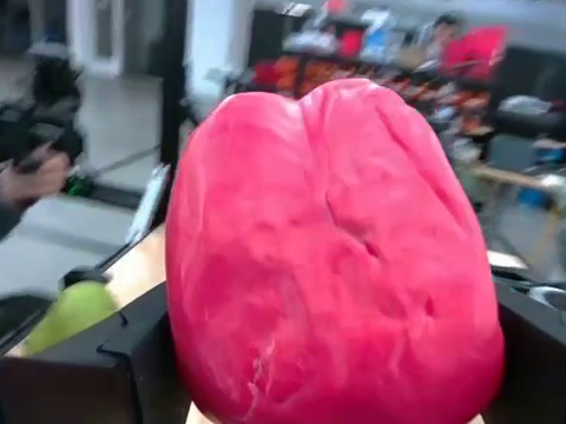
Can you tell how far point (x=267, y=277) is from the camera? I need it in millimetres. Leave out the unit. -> 69
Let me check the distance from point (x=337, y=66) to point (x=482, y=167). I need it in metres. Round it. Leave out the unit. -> 1.01
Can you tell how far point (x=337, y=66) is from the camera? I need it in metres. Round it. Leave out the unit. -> 2.27
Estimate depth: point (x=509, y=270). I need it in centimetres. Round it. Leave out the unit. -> 73
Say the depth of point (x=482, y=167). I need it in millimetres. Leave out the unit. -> 2071
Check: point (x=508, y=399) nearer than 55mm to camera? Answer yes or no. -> No
